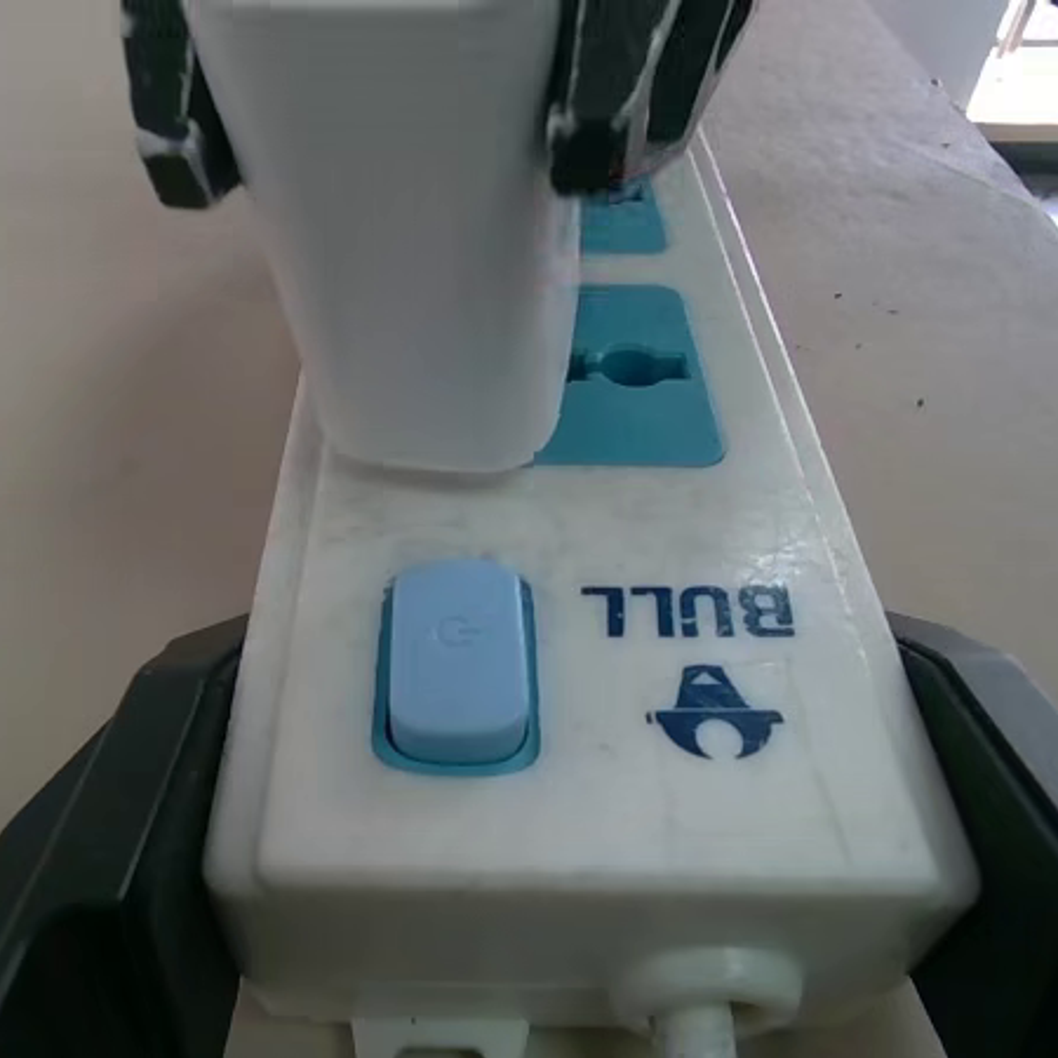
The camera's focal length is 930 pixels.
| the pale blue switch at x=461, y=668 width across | 0.011 m |
